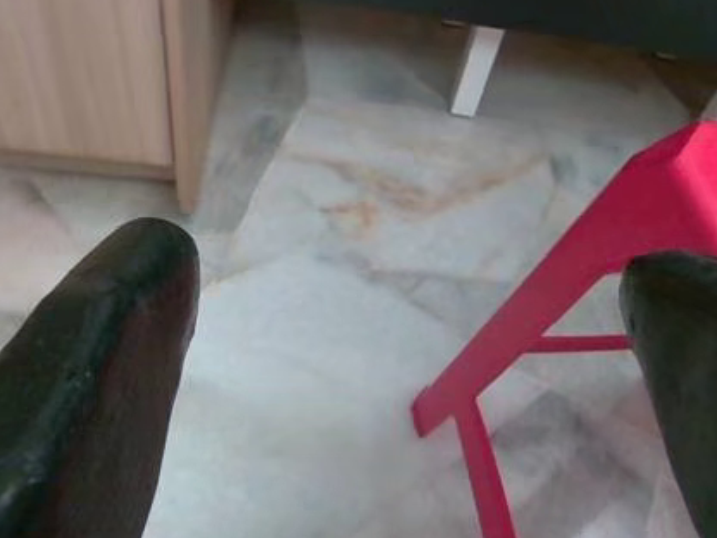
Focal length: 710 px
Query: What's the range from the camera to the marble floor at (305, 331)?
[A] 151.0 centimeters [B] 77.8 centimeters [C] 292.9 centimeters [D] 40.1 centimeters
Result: [B] 77.8 centimeters
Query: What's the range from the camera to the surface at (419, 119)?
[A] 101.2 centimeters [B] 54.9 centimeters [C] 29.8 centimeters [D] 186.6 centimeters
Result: [A] 101.2 centimeters
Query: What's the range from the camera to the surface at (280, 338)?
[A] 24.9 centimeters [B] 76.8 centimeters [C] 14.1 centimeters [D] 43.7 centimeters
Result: [B] 76.8 centimeters
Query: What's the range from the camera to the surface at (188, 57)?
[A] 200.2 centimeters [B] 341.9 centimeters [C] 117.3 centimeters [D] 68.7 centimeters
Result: [D] 68.7 centimeters
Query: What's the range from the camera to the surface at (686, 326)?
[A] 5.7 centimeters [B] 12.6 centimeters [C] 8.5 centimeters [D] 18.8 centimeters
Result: [C] 8.5 centimeters
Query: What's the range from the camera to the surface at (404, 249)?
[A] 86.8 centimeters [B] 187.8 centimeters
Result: [A] 86.8 centimeters
